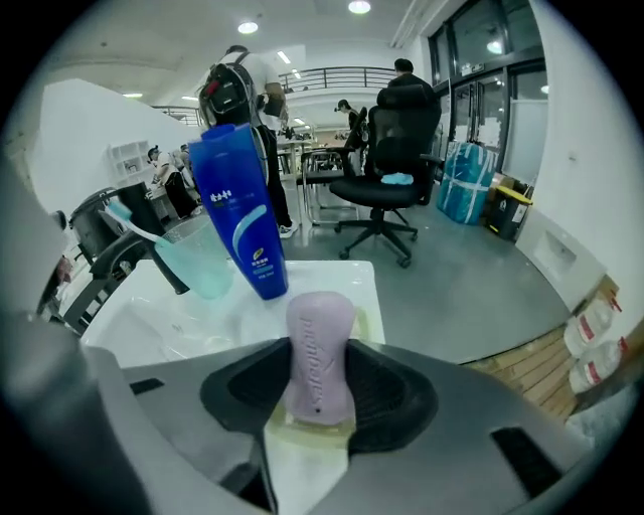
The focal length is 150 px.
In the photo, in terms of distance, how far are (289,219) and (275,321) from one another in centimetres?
118.6

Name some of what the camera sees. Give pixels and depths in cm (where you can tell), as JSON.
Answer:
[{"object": "pale green cup", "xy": [197, 264], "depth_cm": 14.7}, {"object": "blue bottle", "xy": [239, 210], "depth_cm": 11.2}, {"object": "white sink", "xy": [170, 321]}]

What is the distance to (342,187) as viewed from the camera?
80.1 cm

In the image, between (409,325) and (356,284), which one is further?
(409,325)

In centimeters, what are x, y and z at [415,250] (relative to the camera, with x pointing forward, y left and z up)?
(102.6, -68.2, 7.8)

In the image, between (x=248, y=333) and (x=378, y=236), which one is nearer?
(x=248, y=333)

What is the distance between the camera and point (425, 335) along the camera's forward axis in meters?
0.588

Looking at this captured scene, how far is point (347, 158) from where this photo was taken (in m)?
0.930

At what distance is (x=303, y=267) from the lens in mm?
211

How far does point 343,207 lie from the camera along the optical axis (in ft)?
5.551

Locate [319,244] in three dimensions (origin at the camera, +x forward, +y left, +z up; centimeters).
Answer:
(113.4, 2.9, 12.4)

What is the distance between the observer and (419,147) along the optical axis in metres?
0.710

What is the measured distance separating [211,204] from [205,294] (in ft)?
0.445

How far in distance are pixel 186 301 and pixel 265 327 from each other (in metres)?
0.145

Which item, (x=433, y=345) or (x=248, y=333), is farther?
(x=433, y=345)

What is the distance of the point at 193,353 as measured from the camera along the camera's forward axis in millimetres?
125

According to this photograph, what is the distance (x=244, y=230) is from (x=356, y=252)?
97.1 cm

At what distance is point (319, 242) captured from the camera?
1153 millimetres
